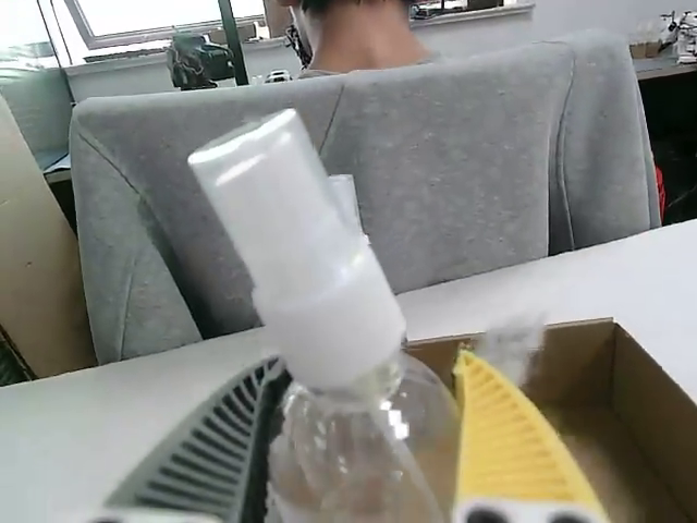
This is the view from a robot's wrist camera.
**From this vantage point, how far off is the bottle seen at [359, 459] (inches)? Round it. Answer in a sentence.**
The camera is separated from the bottle seen at [359, 459] by 4 in.

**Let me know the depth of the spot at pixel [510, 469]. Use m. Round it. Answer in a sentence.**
Measured from the camera, the spot at pixel [510, 469] is 0.08 m away.

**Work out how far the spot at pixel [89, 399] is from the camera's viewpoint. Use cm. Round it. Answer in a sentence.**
From the viewpoint of this photo, the spot at pixel [89, 399] is 38 cm away.

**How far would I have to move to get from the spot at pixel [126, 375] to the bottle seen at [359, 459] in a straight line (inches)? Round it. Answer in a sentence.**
The vector from the spot at pixel [126, 375] to the bottle seen at [359, 459] has a length of 14 in.

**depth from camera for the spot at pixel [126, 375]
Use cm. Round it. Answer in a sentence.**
The camera sees the spot at pixel [126, 375] at a depth of 39 cm.

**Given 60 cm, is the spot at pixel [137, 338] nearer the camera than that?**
yes

